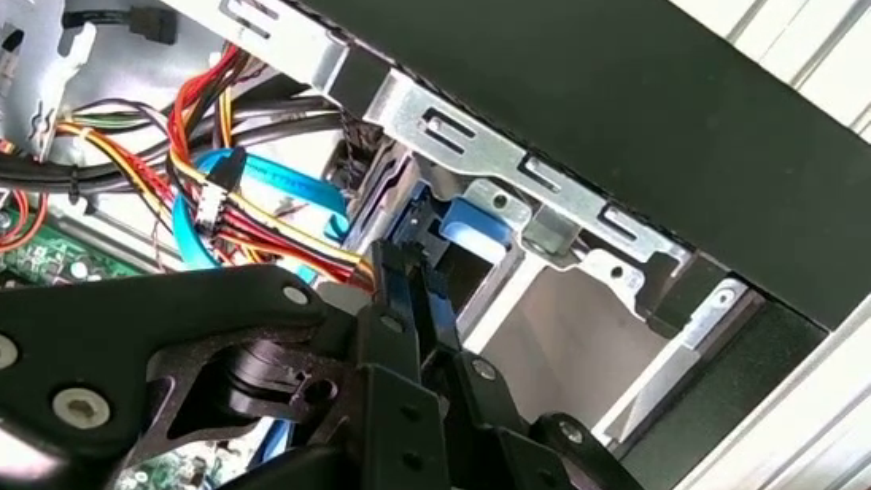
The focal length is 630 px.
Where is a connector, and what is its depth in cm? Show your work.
Position in the image: (156, 24)
Edges: (128, 25), (176, 27)
Size in the image = √((176 - 128)² + (27 - 25)²) = 48 px
Actual size ≈ 2.1 cm
Distance = focal length · actual size / size in the image = 630 · 2.1 / 48 = 27.6 cm
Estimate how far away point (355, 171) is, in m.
0.262
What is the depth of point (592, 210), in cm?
14.3
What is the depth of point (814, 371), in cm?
35.2
